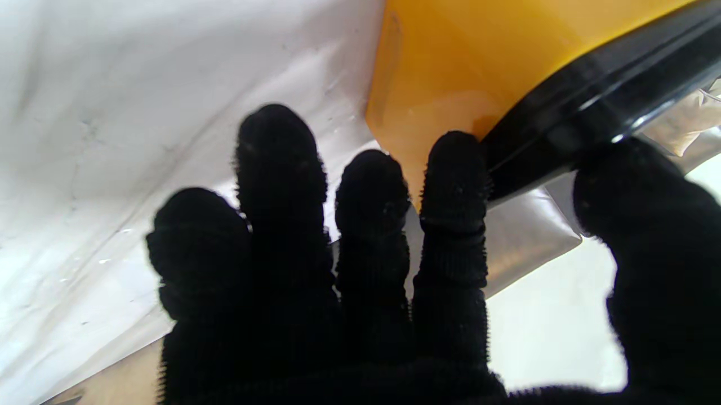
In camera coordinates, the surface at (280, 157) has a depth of 84mm.
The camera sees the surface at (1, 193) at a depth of 92mm.
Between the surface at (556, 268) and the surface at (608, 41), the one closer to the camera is the surface at (608, 41).
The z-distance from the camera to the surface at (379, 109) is 149mm.
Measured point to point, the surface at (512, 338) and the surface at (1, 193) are 503mm apart.
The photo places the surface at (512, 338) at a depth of 427mm.
